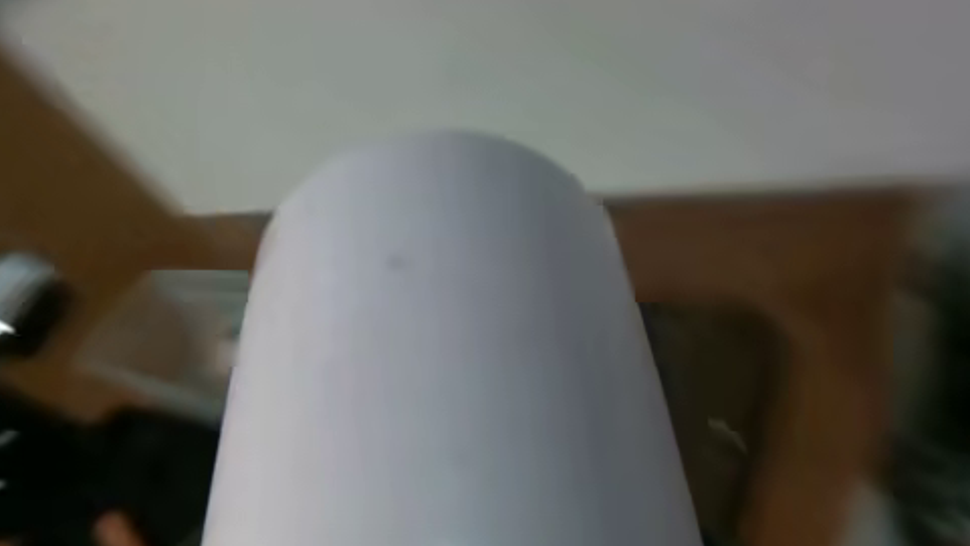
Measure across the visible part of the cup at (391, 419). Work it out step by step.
Real size ≈ 5.8 cm
Opposite edges: (224, 419), (668, 419)
Size in pixels = 668 − 224 = 444 px
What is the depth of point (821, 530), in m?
0.341
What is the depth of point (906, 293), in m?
0.396
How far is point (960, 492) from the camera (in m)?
0.309
